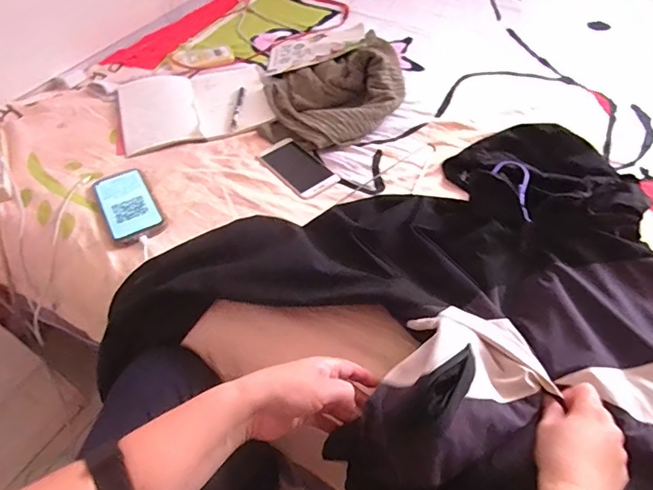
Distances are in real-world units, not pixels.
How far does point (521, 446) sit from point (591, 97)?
66.2 centimetres

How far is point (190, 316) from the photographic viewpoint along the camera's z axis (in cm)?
58.9

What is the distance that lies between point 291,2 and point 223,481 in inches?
41.27

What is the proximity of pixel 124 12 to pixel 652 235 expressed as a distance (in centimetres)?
114.9

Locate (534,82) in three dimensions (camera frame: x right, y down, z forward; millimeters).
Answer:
(398, -309, 867)

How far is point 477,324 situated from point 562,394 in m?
0.11

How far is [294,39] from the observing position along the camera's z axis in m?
1.02

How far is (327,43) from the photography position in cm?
95.3

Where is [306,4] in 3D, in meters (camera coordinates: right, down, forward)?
(-0.049, -0.589, 1.135)

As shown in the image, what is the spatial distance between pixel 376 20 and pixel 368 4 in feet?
0.36

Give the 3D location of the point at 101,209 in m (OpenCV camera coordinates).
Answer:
(-0.341, -0.053, 0.719)

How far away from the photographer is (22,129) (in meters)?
0.85

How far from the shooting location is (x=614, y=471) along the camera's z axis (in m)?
0.40

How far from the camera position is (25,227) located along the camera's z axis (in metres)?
0.71

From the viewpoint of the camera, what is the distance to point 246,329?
58.0cm

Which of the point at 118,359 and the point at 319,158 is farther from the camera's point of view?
the point at 319,158

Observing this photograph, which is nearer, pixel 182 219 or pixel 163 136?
pixel 182 219

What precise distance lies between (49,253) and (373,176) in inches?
19.55

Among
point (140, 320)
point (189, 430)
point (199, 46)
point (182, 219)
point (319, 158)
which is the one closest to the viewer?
point (189, 430)

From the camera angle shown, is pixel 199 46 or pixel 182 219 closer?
pixel 182 219

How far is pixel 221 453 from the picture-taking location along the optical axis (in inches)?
15.11

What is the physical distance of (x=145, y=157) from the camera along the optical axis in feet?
2.64

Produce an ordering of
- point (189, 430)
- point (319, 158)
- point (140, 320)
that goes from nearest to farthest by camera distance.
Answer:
point (189, 430) < point (140, 320) < point (319, 158)
